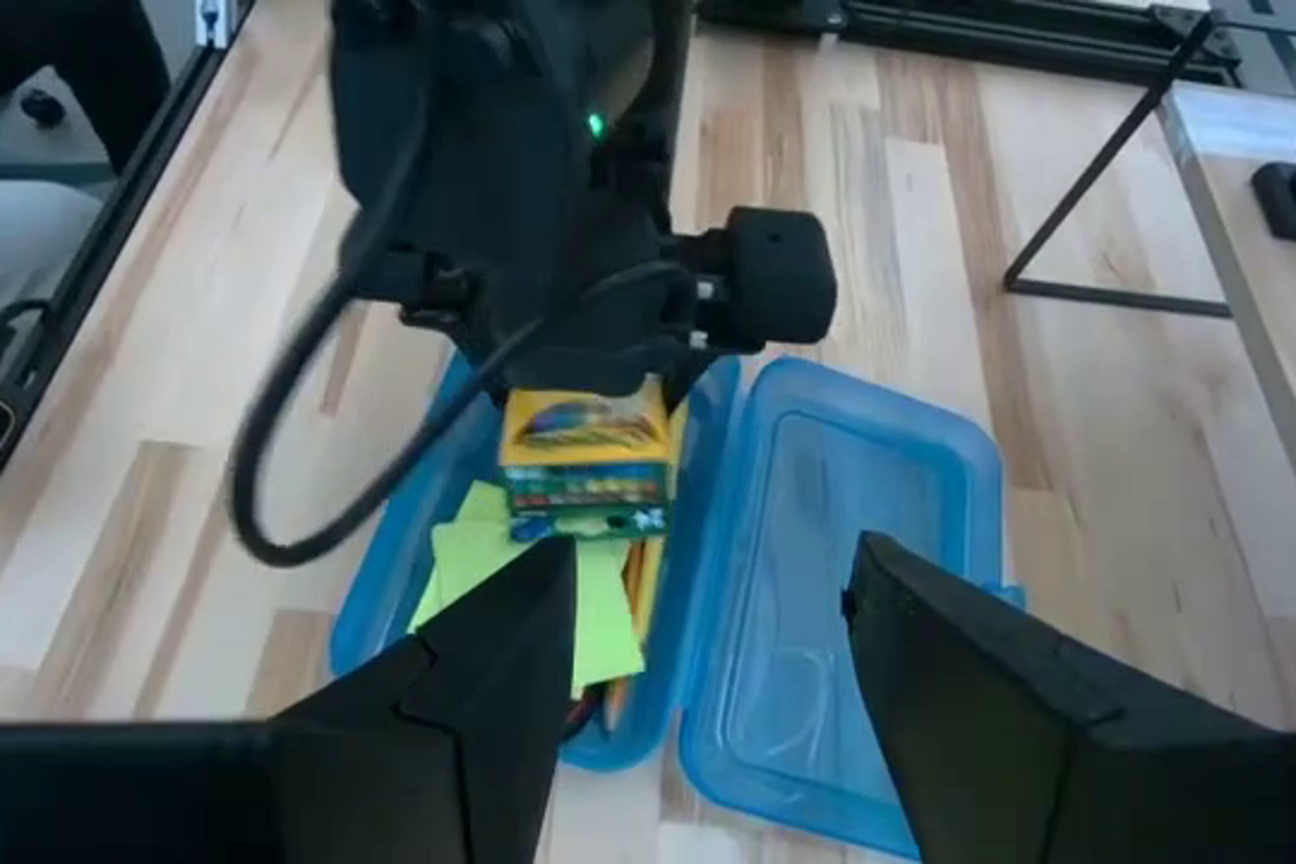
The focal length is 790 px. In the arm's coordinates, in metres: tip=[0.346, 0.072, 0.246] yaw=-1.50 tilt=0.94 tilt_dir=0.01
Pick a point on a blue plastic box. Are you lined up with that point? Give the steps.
Blue plastic box: pixel (831, 459)
Where the gripper would land, going straight down: (616, 817)
Gap right in the picture: about 0.109 m
Gap up in the picture: about 0.172 m
Picture right, in the arm's axes = (cos(yaw), sin(yaw)) = (cos(-1.50), sin(-1.50)) = (0.071, -0.997)
Picture up, in the arm's axes = (-sin(yaw), cos(yaw)) = (0.997, 0.071)
Move = gap right * picture right + gap up * picture up = 0.109 * (0.071, -0.997) + 0.172 * (0.997, 0.071) = (0.179, -0.096) m
Target = tip + move = (0.346, 0.072) + (0.179, -0.096) = (0.525, -0.024) m
Distance to move = sqrt(0.179^2 + (-0.096)^2) = 0.203 m
Lined up (within 0.02 m)? 0.203 >= 0.02, so no
